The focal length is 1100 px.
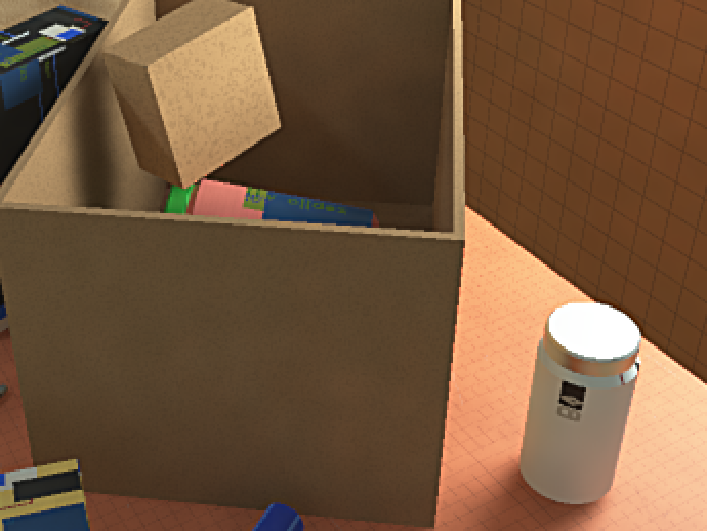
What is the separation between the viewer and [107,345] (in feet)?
2.11

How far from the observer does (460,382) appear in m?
0.82

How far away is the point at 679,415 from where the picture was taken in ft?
2.64

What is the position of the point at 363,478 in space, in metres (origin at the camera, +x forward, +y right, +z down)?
(0.689, 0.006, 0.131)

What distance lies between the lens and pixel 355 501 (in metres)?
0.70

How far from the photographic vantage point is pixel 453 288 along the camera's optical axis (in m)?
0.60

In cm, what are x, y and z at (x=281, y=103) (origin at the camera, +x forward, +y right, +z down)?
(96.1, -6.3, -14.2)

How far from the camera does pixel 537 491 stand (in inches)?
28.75

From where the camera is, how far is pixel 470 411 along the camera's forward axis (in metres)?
0.80

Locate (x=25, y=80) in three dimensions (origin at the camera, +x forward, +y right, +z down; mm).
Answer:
(771, -236, -133)

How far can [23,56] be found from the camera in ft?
2.54

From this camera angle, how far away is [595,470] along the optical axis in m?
0.71
